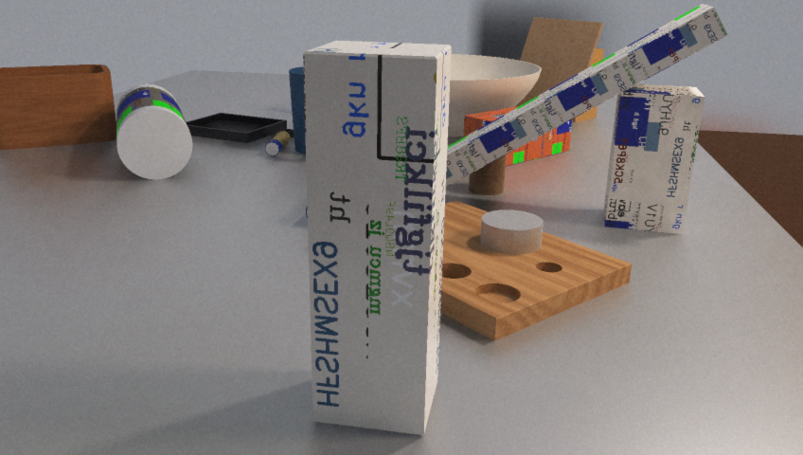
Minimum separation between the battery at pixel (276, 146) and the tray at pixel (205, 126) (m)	0.029
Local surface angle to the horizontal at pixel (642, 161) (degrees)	90
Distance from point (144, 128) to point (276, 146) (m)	0.134
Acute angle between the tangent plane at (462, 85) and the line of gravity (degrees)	16
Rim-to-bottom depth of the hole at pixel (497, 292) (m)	0.005
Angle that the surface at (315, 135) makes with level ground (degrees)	90
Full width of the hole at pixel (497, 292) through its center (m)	0.025
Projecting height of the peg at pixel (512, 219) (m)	0.016
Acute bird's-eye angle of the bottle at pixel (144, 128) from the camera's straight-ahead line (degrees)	21
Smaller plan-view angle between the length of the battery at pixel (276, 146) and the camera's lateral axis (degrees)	86
